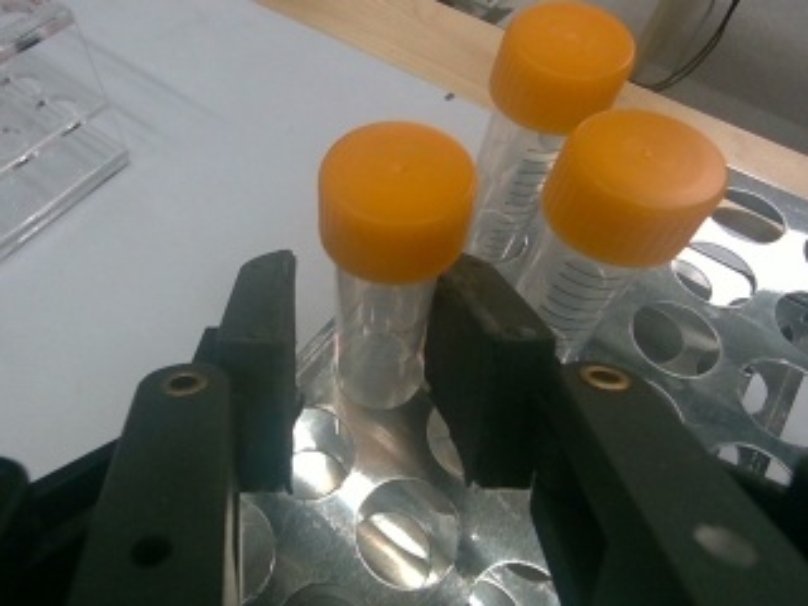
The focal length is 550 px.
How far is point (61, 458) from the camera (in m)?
0.180
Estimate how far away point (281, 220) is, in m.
0.234
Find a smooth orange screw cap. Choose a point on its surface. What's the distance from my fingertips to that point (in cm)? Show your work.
Where the fingertips would meet: pixel (366, 334), depth: about 11.2 cm
Smooth orange screw cap: pixel (632, 190), depth: about 7.1 cm
Ahead = object depth - fingertip depth = 7.1 - 11.2 = -4.1 cm
Right of the fingertips: about 3.1 cm
Down from the fingertips: about -2.1 cm
Total distance = sqrt(ahead^2 + right^2 + down^2) = sqrt((-4.1)^2 + 3.1^2 + (-2.1)^2) = 5.6 cm
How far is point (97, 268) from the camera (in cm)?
22.0
